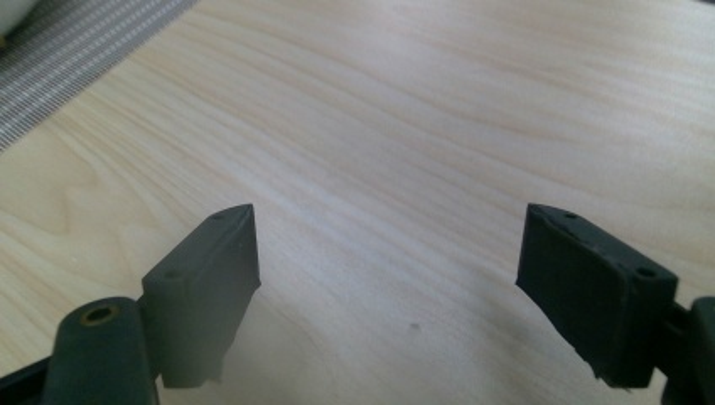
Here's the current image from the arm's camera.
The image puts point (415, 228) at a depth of one hundred thirty-four millimetres.
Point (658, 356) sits sixty-five millimetres from the camera.
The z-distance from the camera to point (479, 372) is one hundred nine millimetres.
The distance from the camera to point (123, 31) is two hundred eleven millimetres.
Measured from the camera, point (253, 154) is one hundred fifty-eight millimetres away.
